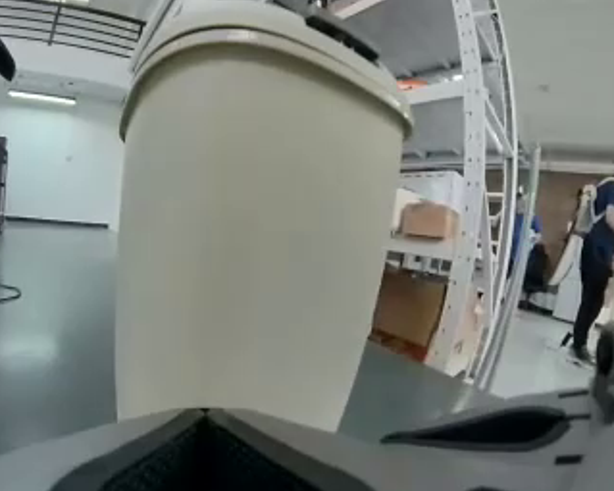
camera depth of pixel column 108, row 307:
68.4 cm
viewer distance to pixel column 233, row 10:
13.3 cm
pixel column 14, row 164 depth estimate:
258.7 cm
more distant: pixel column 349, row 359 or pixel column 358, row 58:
Pixel column 349, row 359
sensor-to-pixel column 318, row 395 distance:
20.1 cm
